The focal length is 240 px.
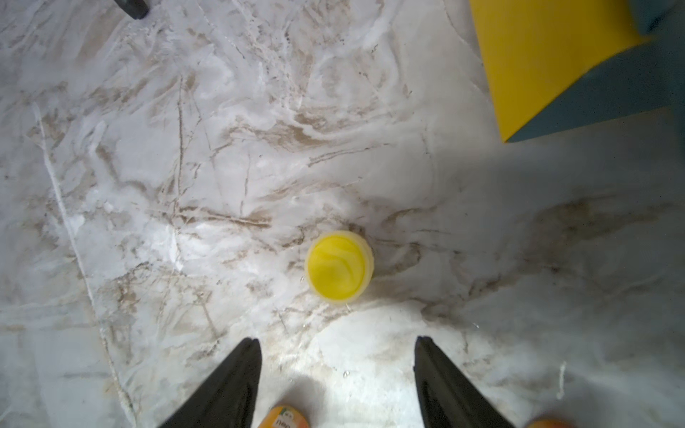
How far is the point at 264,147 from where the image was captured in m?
0.172

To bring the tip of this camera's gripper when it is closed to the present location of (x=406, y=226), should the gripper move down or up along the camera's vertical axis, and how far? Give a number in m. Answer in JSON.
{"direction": "up", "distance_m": 0.043}

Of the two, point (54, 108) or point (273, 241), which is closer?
point (273, 241)

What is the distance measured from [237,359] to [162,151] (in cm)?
18.2

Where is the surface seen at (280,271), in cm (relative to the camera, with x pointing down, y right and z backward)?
(3.7, -3.8, -16.1)

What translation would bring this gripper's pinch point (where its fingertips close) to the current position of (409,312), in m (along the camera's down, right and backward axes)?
(0.004, 0.041, -0.045)

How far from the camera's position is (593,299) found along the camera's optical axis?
12.0 centimetres

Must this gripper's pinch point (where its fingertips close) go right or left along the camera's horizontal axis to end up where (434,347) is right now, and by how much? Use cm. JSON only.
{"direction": "right", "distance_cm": 3.3}

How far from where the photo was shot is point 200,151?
185 mm

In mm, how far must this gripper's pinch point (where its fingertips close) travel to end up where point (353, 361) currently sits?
61

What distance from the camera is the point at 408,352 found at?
0.139 metres

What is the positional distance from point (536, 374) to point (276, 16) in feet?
0.869

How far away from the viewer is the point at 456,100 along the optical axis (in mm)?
143

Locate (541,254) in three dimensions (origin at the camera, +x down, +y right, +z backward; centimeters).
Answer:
(2.1, 10.8, -12.7)

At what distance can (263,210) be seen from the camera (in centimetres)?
16.8

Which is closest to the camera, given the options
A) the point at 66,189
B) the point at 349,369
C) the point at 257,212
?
the point at 349,369

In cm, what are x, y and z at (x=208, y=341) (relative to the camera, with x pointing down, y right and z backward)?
(8.6, -9.2, -17.0)

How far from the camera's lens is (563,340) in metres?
0.122

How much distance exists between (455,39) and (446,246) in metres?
0.116

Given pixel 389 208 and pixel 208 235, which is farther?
pixel 208 235

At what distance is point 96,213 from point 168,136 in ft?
0.307

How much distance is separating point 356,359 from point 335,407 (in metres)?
0.031

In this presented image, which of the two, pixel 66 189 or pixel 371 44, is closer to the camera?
pixel 371 44

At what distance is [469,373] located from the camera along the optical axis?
0.130 m

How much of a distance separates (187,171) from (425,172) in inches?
6.88

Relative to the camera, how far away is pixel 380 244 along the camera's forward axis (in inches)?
5.79

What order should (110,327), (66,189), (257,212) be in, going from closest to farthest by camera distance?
(257,212)
(110,327)
(66,189)
